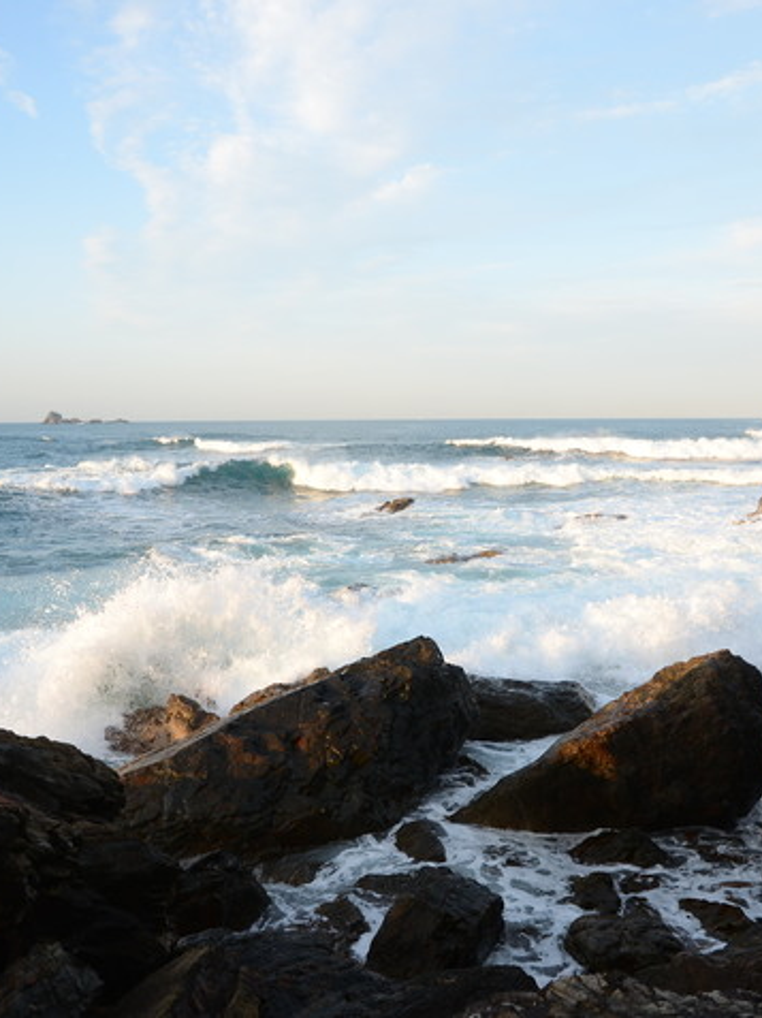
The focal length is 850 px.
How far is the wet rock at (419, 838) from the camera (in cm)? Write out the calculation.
Endpoints: (393, 841), (443, 841)
True size ~ 31.9 cm
Size in the image = 443 - 393 = 50 px
Depth = focal length * true size / size in the image = 850 * 31.9 / 50 = 542.3 cm
